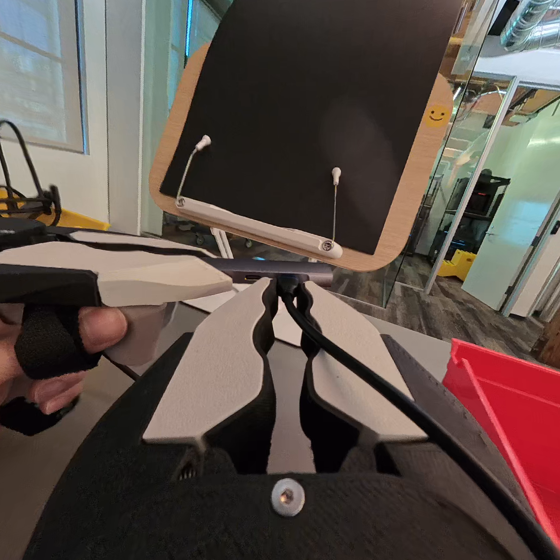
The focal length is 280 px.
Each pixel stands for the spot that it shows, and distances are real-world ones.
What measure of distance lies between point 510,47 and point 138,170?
3639 mm

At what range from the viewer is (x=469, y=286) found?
4.183 meters

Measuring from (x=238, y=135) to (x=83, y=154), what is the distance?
3.372 m

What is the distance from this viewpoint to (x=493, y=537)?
4.3 centimetres

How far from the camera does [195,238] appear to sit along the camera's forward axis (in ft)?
12.492

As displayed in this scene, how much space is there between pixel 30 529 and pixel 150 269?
0.154m

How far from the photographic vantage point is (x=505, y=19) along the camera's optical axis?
2629 millimetres

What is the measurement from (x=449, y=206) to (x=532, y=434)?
18.662 ft

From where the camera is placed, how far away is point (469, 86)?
3.717 metres

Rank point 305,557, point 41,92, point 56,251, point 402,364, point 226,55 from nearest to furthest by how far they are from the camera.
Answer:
point 305,557, point 402,364, point 56,251, point 226,55, point 41,92

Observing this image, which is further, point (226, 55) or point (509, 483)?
point (226, 55)

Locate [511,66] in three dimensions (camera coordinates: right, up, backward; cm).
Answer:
(234.0, 212.8, -291.9)

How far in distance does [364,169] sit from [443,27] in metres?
0.189

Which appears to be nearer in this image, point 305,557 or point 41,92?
point 305,557

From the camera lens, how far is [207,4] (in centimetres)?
392.0

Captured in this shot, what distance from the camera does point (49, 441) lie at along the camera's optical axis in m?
0.189

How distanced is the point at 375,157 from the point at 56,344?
32.8cm

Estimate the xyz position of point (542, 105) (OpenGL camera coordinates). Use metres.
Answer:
(3.668, 2.398, -3.979)

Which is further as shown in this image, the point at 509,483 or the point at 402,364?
the point at 402,364

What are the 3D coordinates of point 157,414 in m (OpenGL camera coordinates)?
(-0.029, -0.033, -0.068)

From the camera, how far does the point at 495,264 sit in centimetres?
377.1

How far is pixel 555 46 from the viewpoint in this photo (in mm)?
2773

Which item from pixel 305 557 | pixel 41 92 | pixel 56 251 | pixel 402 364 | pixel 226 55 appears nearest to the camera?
pixel 305 557
